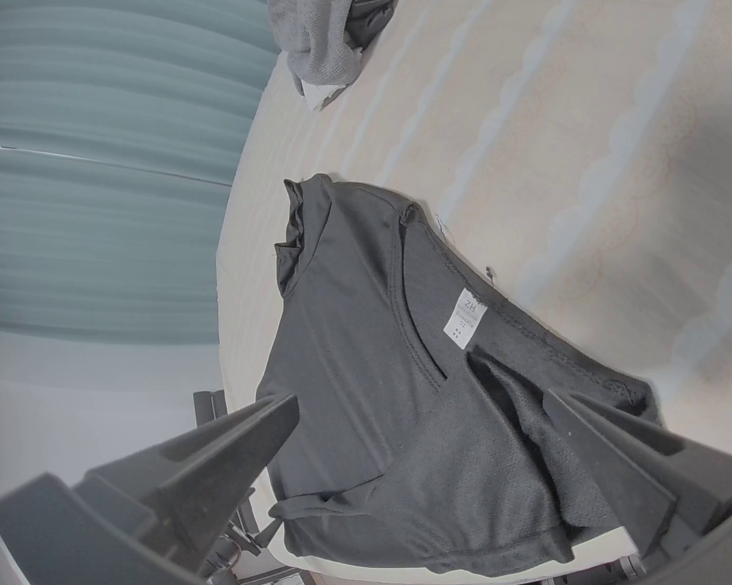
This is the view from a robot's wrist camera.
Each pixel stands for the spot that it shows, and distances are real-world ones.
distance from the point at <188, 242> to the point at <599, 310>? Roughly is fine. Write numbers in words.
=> Two hundred five centimetres
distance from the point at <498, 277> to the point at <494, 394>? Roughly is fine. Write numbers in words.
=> Seven centimetres
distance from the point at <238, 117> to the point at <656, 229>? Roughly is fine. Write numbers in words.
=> One hundred sixty-five centimetres
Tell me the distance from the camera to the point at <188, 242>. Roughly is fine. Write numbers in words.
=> One hundred sixty-five centimetres
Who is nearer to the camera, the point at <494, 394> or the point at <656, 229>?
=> The point at <656, 229>
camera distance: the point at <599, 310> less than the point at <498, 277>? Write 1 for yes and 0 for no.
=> 1
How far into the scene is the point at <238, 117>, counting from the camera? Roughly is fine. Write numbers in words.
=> One hundred twenty-one centimetres
